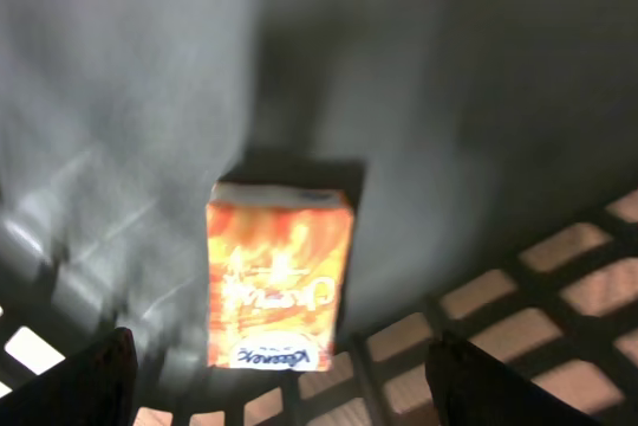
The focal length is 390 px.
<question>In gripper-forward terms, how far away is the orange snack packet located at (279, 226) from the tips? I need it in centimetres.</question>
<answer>4.9 cm</answer>
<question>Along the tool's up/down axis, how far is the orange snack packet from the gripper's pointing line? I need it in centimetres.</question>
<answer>0.9 cm up</answer>
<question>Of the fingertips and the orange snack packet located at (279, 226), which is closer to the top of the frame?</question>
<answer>the orange snack packet located at (279, 226)</answer>
